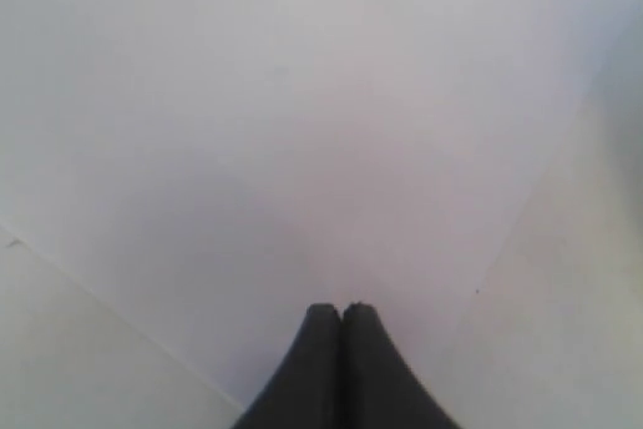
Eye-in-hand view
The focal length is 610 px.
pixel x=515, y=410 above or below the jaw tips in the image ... below
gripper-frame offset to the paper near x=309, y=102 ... 0.7 centimeters left, then 3.9 centimeters up, then 4.2 centimeters forward
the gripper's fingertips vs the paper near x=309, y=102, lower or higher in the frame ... lower
